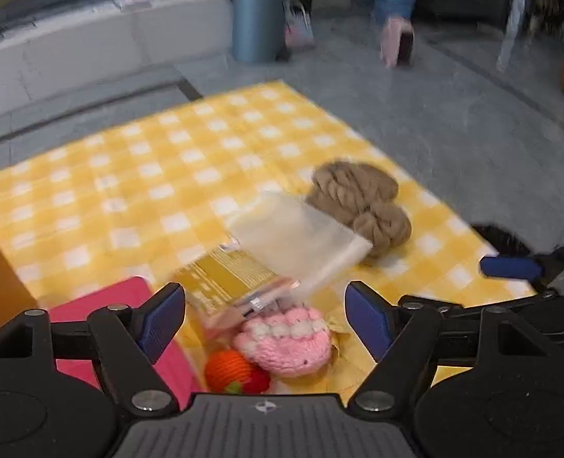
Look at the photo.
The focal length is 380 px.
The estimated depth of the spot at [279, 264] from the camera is 0.36 meters.
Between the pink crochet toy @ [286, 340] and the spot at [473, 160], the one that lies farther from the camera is the spot at [473, 160].
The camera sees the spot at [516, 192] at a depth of 1.16 meters.
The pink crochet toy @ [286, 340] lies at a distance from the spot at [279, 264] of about 0.08 meters.
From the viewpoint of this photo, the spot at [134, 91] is 1.42 meters away.
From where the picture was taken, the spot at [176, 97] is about 1.40 meters away.
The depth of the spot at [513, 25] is 2.59 meters.
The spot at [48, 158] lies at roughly 0.49 meters from the camera.
